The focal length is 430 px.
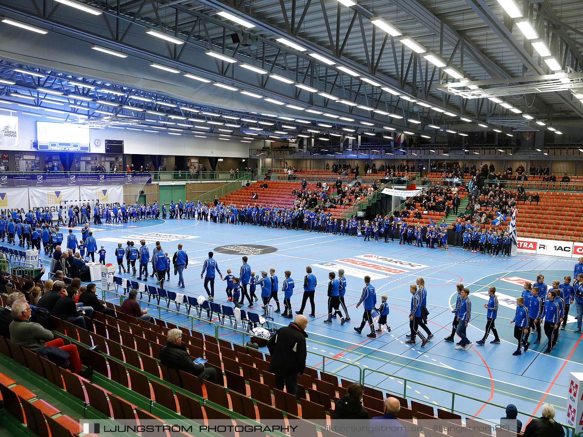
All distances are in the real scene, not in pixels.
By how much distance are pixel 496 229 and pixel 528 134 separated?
21361 mm

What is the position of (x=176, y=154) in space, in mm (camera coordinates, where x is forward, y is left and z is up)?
(52783, 13979, 7810)

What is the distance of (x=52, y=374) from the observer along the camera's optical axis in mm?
5843

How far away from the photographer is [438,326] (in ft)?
44.3

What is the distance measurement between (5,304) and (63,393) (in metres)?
4.65

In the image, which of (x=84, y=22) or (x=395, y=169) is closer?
(x=84, y=22)

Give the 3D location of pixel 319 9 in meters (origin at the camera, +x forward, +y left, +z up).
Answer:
(14.66, -0.96, 7.12)

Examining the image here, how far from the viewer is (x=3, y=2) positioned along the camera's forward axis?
1221 centimetres

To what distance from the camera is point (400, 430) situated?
4464 millimetres

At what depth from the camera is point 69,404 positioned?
552 centimetres

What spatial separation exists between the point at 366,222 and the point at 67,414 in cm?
2932

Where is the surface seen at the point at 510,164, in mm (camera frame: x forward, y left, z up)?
(45180, -23142, 5724)

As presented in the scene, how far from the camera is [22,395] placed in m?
5.30

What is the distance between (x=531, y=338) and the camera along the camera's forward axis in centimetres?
1250

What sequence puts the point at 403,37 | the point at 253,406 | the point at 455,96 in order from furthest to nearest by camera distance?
the point at 455,96
the point at 403,37
the point at 253,406

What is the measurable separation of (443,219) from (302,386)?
28256 mm

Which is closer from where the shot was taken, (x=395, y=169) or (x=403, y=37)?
(x=403, y=37)

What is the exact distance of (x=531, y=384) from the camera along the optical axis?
9.57 m

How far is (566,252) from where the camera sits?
84.1 feet

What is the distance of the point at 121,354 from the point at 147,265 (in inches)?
583

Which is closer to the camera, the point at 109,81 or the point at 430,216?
the point at 109,81

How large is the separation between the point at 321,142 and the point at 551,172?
90.6ft

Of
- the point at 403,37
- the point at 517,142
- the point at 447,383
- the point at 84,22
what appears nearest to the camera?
the point at 447,383
